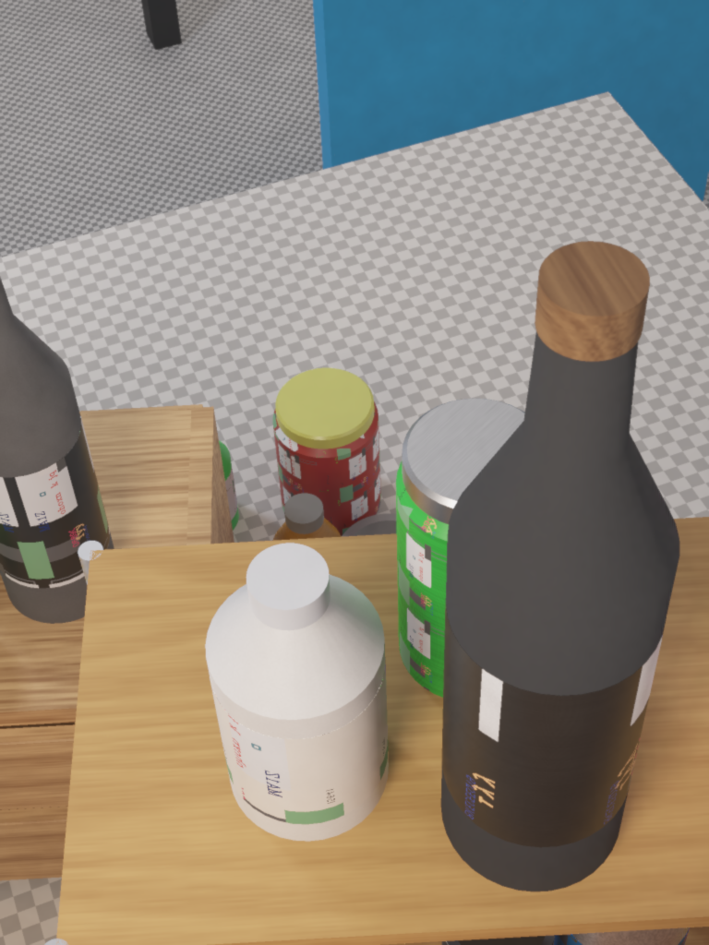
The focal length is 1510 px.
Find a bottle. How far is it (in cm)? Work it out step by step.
Location: (557, 594)
Edge pixels: (447, 563), (676, 569)
Size in the image = √((676 - 447)² + (569 - 563)²) = 229 px
Real size ≈ 7.3 cm
Depth = focal length × real size / size in the image = 1510 × 7.3 / 229 = 48.1 cm
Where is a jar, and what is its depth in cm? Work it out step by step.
Location: (330, 444)
Edge pixels: (276, 455), (379, 448)
Size in the image = √((379 - 276)² + (455 - 448)²) = 103 px
Real size ≈ 8.7 cm
Depth = focal length × real size / size in the image = 1510 × 8.7 / 103 = 127.5 cm
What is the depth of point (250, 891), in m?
0.617
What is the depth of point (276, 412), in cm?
124.5
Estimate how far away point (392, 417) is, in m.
1.413
